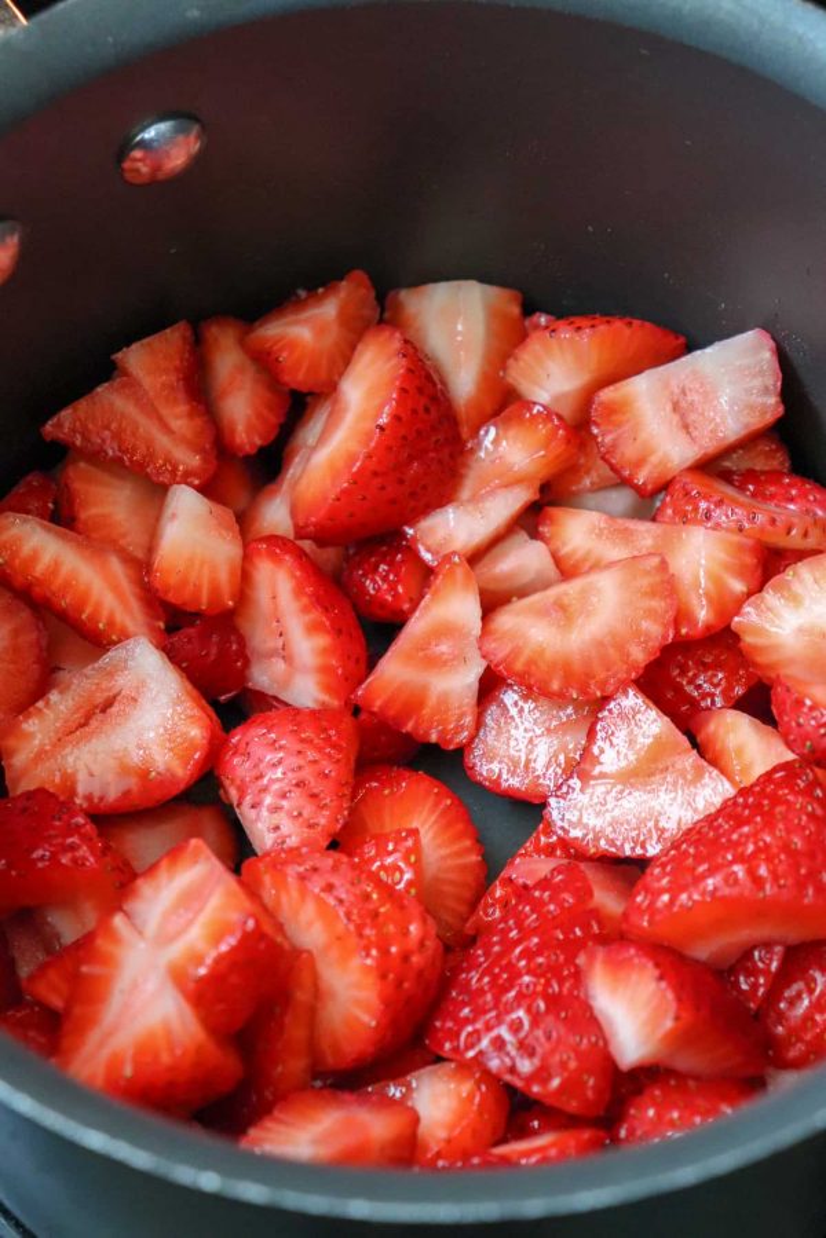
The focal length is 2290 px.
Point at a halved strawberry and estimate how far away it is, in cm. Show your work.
Location: (682, 549)
Opposite edges: (541, 522), (756, 590)
Apparent size = sqrt((756 - 541)**2 + (590 - 522)**2) = 225 px
True size ~ 3.8 cm
Distance = focal length * true size / apparent size = 2290 * 3.8 / 225 = 38.7 cm
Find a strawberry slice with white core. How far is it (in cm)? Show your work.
Location: (584, 630)
Opposite edges: (490, 666), (675, 596)
Apparent size = sqrt((675 - 490)**2 + (666 - 596)**2) = 198 px
True size ~ 3.3 cm
Distance = focal length * true size / apparent size = 2290 * 3.3 / 198 = 38.2 cm
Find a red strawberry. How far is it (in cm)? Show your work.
Location: (530, 1000)
Opposite edges: (530, 890), (533, 1097)
Apparent size = sqrt((533 - 530)**2 + (1097 - 890)**2) = 207 px
True size ~ 3.0 cm
Distance = focal length * true size / apparent size = 2290 * 3.0 / 207 = 33.2 cm
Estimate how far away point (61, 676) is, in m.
0.392
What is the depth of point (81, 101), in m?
0.350
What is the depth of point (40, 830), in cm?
35.4
